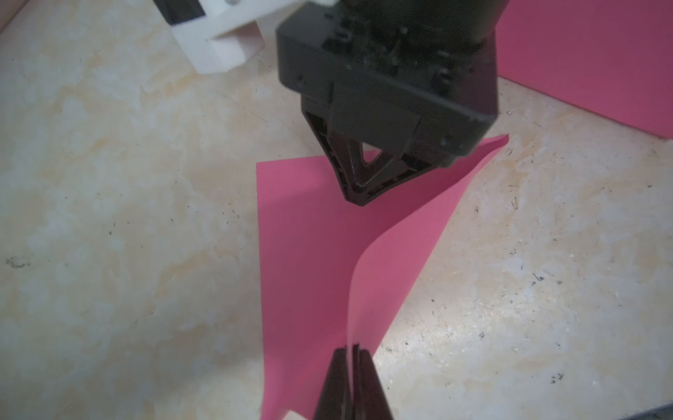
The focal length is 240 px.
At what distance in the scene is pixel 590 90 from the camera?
148 mm

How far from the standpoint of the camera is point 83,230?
0.195 metres

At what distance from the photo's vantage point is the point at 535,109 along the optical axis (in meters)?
0.162

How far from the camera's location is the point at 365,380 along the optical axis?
72mm

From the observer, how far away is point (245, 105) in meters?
0.185

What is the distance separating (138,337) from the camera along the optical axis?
0.185 meters

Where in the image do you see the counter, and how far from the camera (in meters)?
(127, 189), 0.192 meters

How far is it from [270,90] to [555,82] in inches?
7.75

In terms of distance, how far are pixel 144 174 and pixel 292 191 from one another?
0.412ft

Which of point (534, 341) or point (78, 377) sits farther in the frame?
point (78, 377)

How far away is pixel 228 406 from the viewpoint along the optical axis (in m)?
0.175

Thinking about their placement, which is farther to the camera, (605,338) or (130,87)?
(130,87)

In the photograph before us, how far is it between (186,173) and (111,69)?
11.1cm

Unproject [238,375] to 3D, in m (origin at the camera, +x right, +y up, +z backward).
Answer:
(-0.077, -0.110, -0.175)

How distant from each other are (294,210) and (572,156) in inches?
7.63

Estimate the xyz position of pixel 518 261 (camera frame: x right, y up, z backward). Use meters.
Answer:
(0.120, -0.027, -0.159)

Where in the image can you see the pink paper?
[302,236]

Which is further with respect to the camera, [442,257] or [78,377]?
[78,377]

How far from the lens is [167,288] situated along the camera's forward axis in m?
0.184
